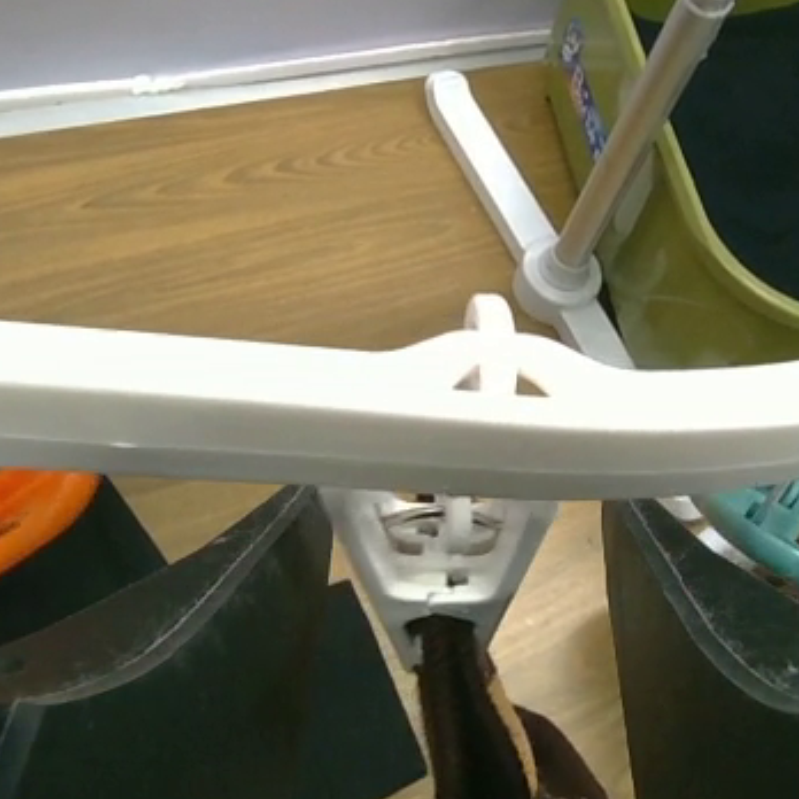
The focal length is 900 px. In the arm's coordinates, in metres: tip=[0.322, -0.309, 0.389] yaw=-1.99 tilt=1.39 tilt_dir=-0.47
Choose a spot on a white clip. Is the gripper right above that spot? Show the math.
White clip: at (441, 554)
Spot straight below the gripper: (308, 762)
Offset right in the picture ≈ -0.007 m, after correcting for the viewing angle (in raw pixels, the point is right of the landing spot)
Offset up in the picture ≈ -0.016 m, after correcting for the viewing angle (in raw pixels, the point is above the landing spot)
Picture right, in the arm's axes = (cos(yaw), sin(yaw)) = (cos(-1.99), sin(-1.99)) = (-0.407, -0.913)
Picture up, in the arm's axes = (-sin(yaw), cos(yaw)) = (0.913, -0.407)
Move = offset right × picture right + offset up × picture up = -0.007 × (-0.407, -0.913) + (-0.016) × (0.913, -0.407) = (-0.012, 0.013) m
Target = tip + move = (0.322, -0.309) + (-0.012, 0.013) = (0.310, -0.296) m
Distance to move = √((-0.012)² + 0.013²) = 0.018 m
Lined up (within 0.02 m)? 0.018 < 0.02, so yes
